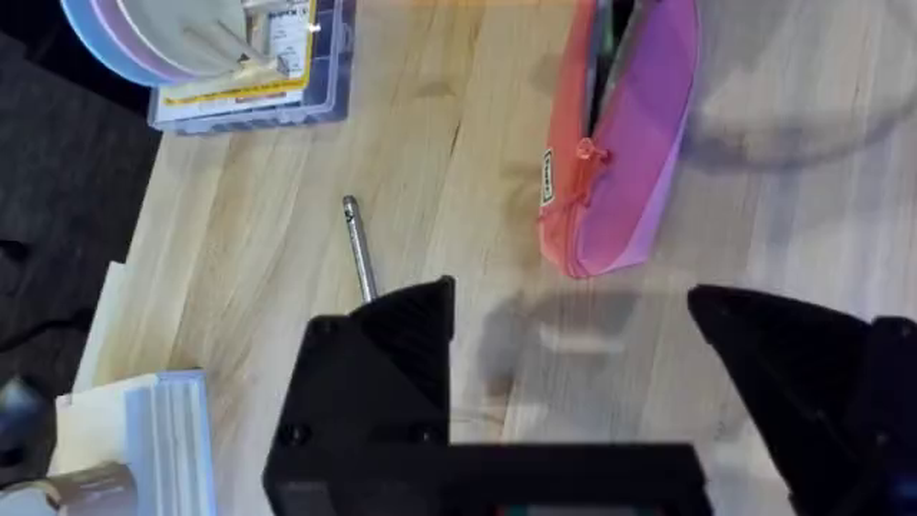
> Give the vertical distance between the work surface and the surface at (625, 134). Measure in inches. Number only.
3.0
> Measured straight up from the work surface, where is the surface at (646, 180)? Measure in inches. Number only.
1.8
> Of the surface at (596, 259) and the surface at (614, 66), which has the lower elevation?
surface at (596, 259)
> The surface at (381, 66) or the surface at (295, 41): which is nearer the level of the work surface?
surface at (381, 66)
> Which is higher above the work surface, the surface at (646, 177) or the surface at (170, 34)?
surface at (170, 34)
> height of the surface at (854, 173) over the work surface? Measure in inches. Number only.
0.0
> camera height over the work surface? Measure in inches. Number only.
15.4
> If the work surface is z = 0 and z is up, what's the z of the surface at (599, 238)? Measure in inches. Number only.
2.4
